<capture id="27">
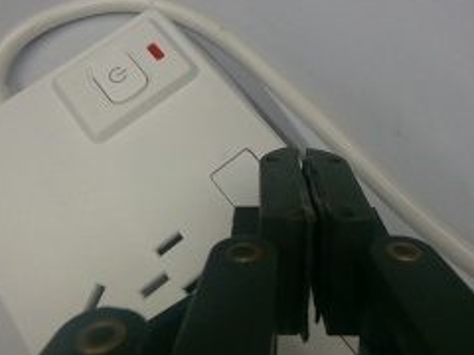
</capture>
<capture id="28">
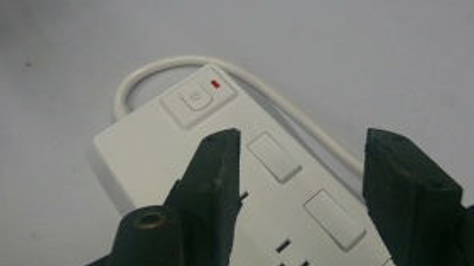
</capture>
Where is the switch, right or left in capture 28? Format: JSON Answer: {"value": "right"}
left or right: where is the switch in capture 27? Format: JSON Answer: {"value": "left"}
